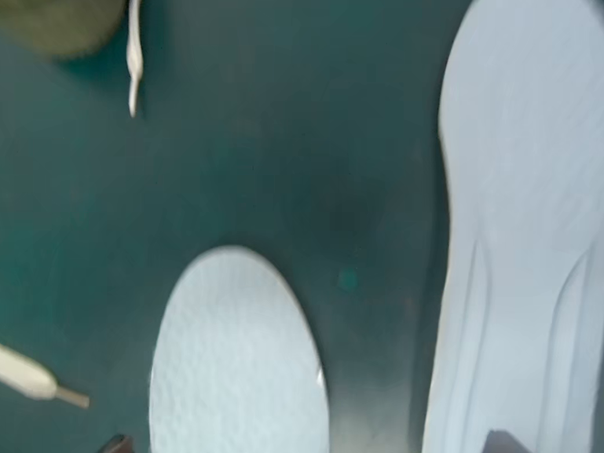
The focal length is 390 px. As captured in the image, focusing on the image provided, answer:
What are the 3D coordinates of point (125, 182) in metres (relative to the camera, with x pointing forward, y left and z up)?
(0.211, 0.096, 0.022)

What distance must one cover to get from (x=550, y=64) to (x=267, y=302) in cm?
17.4

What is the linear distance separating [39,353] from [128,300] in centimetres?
5.5

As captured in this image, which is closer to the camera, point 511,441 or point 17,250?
point 511,441

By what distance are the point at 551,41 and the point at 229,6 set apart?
0.545 feet

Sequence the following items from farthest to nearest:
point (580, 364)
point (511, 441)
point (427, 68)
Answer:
point (427, 68) → point (580, 364) → point (511, 441)

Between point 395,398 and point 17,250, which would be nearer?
point 395,398

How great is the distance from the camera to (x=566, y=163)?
0.183 meters

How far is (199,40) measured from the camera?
0.219 m

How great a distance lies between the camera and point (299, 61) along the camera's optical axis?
0.212 meters

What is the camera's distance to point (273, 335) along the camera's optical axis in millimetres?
192

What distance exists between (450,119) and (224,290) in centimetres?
13.5

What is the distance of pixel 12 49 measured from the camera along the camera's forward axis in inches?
8.98

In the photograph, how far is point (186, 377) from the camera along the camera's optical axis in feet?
0.630

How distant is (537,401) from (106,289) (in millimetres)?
216

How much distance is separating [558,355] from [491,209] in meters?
0.071

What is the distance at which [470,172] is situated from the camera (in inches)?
7.21

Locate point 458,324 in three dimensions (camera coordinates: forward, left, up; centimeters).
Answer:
(17.0, -6.8, -4.0)

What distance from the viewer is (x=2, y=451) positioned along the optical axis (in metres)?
0.197

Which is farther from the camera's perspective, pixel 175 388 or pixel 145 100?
pixel 145 100

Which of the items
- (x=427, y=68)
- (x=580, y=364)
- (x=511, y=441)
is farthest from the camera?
(x=427, y=68)

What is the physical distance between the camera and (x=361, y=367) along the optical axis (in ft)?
0.615

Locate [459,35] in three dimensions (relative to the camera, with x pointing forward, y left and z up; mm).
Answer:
(197, -78, 88)
